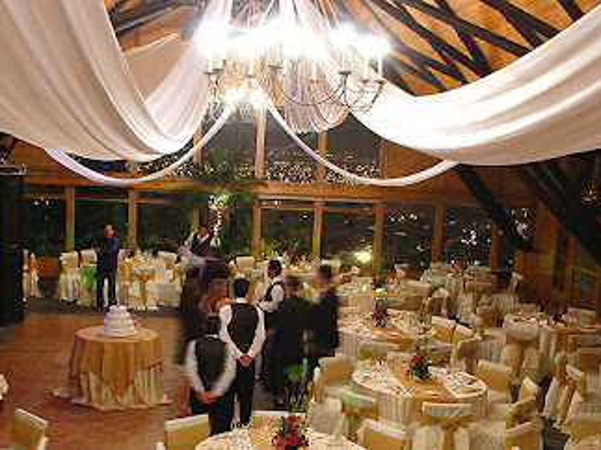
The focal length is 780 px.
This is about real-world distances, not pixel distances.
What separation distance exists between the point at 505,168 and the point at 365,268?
322 centimetres

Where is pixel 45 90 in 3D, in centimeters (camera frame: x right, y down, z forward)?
(-83, -44, 252)

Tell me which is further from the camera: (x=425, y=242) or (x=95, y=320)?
(x=425, y=242)

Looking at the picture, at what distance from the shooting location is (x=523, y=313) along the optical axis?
400 inches

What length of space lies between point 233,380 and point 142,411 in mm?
1842

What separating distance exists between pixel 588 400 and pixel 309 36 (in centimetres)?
478

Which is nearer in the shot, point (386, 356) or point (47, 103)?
point (47, 103)

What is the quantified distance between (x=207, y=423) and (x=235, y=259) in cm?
825

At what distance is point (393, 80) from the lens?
30.0 ft

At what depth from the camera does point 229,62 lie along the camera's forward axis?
504 centimetres

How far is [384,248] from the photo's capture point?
15.2 m

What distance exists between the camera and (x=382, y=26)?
325 inches

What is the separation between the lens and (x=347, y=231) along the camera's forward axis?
1512 cm

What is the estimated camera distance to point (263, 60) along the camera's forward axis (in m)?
5.16

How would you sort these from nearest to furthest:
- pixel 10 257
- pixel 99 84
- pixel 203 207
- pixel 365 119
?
pixel 99 84 → pixel 365 119 → pixel 10 257 → pixel 203 207

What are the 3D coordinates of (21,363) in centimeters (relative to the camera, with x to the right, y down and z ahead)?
(-331, 164, 916)

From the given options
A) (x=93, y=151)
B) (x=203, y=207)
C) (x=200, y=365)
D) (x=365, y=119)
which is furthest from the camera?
(x=203, y=207)

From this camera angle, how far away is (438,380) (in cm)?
704

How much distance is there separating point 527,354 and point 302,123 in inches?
159

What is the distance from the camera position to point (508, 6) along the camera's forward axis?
555 cm

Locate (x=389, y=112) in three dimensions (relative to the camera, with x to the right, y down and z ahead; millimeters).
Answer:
(508, -642, 4458)

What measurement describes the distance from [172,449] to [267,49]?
279cm

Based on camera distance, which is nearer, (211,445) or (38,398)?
(211,445)
